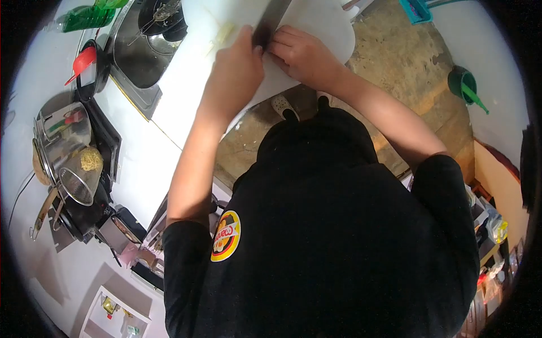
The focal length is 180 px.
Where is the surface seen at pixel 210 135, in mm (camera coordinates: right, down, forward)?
(-71, -41, 201)

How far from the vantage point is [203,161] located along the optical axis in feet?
0.716

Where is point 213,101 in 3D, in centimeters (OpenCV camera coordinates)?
(-6.5, -7.9, 18.6)

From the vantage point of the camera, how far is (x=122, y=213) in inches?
22.62

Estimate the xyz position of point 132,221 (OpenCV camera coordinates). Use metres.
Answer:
(-0.641, 0.244, 0.604)

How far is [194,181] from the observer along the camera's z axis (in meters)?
0.228

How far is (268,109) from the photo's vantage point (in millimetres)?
1168

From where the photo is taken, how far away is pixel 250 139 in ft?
4.286

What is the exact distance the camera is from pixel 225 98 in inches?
7.25

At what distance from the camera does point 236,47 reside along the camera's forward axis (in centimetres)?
16.7

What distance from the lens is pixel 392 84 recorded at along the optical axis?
0.878 m

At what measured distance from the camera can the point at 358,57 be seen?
847 millimetres

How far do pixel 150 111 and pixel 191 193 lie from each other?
10.46 inches
